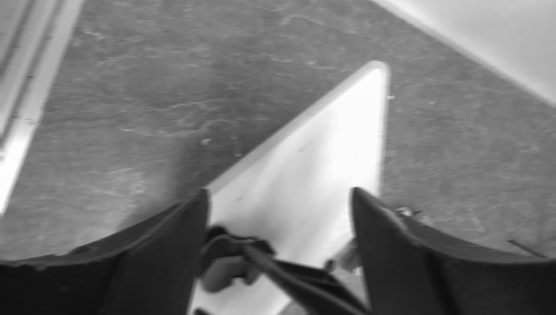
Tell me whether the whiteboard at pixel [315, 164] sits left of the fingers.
no

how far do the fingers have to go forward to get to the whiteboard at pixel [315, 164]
7.9 cm

